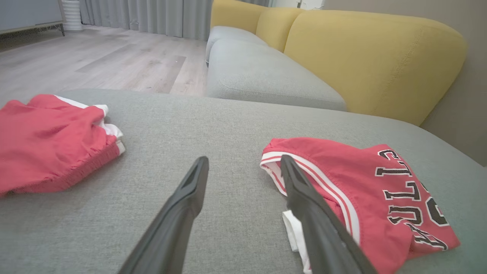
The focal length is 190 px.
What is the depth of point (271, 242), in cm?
18.9
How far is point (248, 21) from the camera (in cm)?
253.3
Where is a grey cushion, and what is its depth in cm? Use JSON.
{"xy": [71, 230], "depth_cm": 16.4}
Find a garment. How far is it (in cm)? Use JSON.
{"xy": [379, 200], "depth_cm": 22.1}
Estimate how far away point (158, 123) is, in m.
0.314
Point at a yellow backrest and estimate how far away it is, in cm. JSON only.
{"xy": [386, 57], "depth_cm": 66.1}
